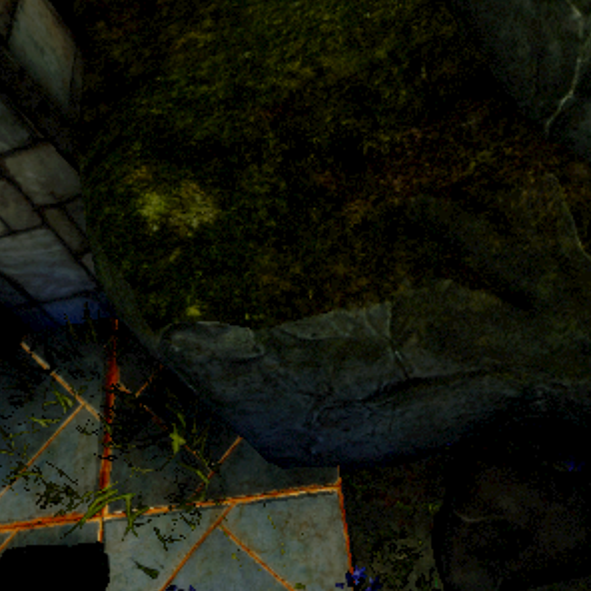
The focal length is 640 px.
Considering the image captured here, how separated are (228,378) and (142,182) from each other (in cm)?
77

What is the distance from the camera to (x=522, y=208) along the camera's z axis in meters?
2.12

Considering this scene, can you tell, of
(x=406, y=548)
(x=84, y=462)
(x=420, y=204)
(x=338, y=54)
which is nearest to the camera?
(x=420, y=204)

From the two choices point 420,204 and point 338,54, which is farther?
point 338,54

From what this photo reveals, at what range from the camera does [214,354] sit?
2.21 metres

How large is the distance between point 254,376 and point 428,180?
0.91 meters

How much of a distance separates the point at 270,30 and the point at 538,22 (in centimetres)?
99

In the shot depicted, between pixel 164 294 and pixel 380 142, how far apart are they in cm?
91

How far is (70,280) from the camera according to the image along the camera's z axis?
3267 mm

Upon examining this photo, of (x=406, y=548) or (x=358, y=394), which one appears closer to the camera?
(x=358, y=394)

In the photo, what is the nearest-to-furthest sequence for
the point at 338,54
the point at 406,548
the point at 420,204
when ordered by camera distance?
1. the point at 420,204
2. the point at 338,54
3. the point at 406,548

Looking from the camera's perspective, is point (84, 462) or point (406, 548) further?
point (84, 462)

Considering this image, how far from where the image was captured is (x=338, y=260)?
2.17 metres

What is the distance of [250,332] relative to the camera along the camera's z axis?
84.7 inches

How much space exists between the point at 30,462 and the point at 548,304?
2.57 meters

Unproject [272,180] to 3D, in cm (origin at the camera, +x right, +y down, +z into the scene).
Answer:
(-9, -40, 222)

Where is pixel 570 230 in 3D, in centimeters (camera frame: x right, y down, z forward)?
(85, -21, 211)

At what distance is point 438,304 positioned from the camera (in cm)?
222

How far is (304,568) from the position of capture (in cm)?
274

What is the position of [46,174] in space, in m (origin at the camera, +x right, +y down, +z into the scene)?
(-1.06, -0.52, 2.61)

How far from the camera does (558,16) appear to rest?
182 cm

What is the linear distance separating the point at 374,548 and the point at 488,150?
1.74m

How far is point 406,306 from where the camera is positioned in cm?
220
